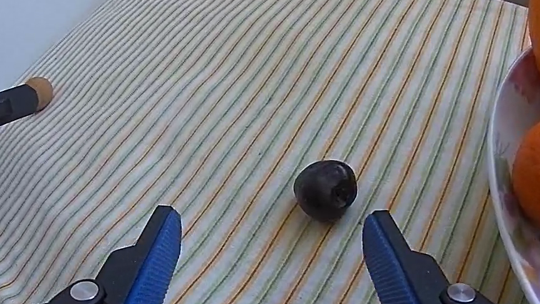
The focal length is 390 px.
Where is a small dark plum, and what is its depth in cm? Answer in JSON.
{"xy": [324, 189], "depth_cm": 14.1}
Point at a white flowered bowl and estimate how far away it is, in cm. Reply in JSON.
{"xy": [513, 224], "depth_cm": 9.9}
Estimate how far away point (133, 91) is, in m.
0.239
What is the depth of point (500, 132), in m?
0.121
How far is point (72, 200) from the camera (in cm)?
18.8
